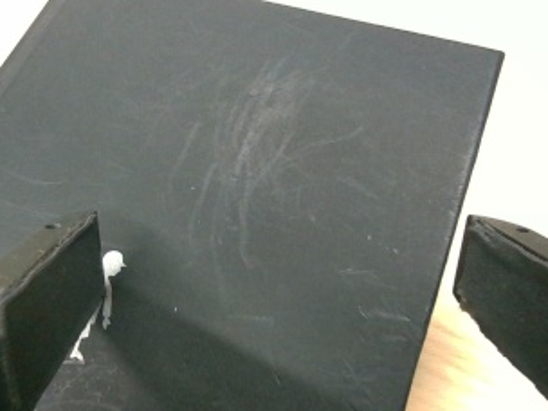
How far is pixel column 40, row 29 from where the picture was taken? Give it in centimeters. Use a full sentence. The distance from the camera to pixel column 40, row 29 is 16.7 cm.
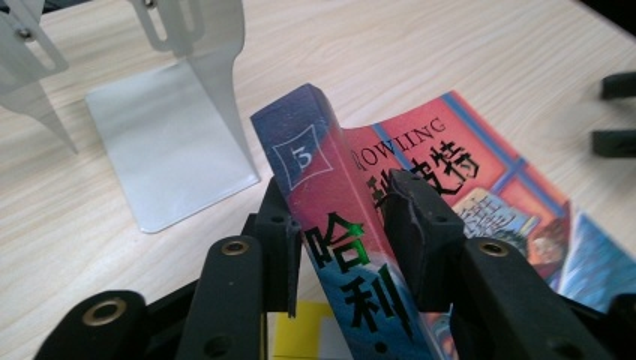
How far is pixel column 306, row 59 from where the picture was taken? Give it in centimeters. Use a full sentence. The distance from the camera to pixel column 306, row 59 is 29.4 cm.
